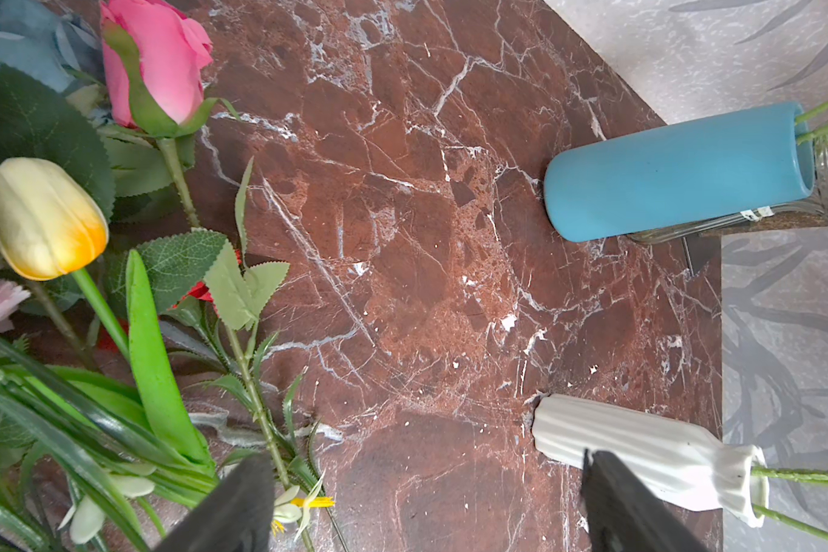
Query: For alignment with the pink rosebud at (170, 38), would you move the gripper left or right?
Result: Left
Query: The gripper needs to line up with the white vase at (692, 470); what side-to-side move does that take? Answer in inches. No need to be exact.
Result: Right: 8 inches
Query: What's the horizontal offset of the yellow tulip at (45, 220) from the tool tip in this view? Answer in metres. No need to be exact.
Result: Left: 0.14 metres
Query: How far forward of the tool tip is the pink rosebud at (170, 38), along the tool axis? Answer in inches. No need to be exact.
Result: Approximately 5 inches
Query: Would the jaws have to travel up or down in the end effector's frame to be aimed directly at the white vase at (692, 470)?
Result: Down
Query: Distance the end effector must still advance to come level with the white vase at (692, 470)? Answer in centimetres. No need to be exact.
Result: Approximately 13 centimetres
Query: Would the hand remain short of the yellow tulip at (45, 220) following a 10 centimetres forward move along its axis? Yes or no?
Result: No
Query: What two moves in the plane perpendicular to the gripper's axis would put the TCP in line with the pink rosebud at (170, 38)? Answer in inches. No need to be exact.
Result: Left: 5 inches, up: 3 inches
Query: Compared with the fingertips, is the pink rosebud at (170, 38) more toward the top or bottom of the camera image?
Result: Top
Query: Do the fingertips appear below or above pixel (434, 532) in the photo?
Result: Above
